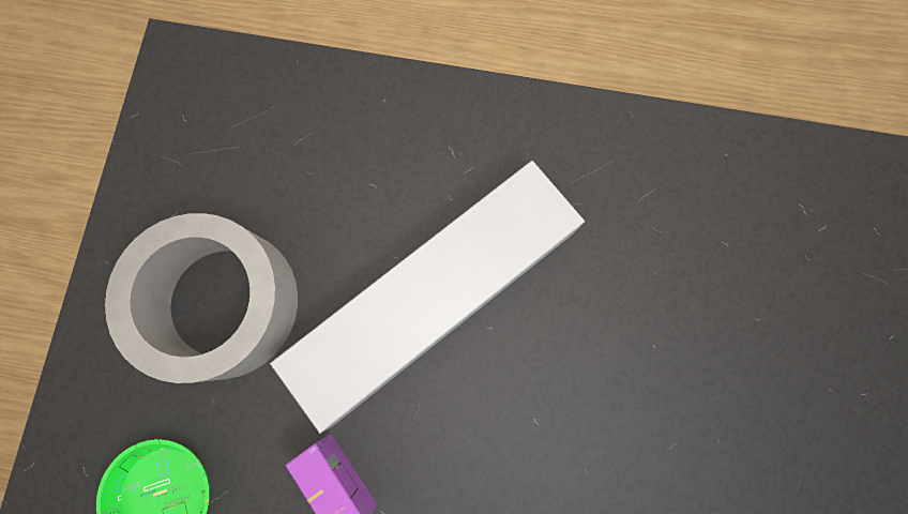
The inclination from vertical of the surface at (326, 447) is 0 degrees.
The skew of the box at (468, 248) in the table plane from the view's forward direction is 56 degrees.
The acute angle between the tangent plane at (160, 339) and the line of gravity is 0 degrees.
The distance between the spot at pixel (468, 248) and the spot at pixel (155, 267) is 0.208 m.
